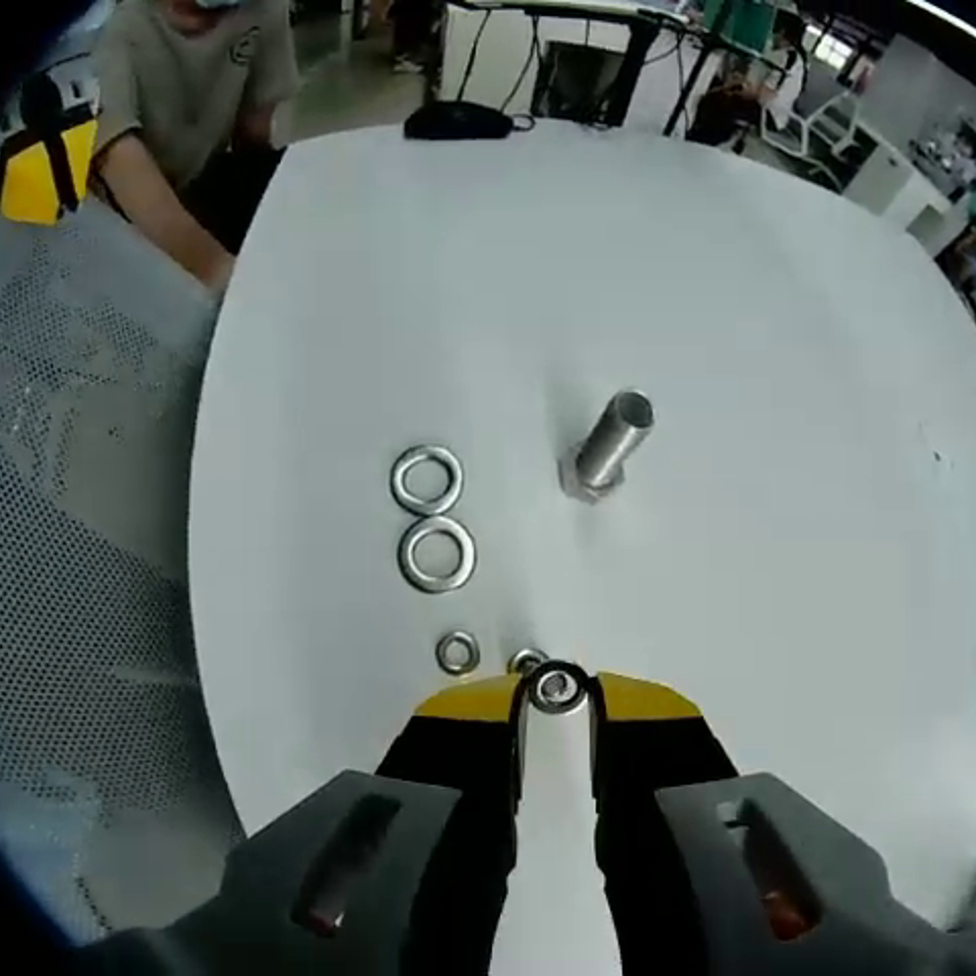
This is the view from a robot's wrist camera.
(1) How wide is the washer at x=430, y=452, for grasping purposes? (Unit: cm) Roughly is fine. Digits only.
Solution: 3
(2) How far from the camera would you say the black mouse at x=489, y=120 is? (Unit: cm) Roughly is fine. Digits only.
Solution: 32
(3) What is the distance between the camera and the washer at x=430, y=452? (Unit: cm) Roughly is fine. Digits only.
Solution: 21
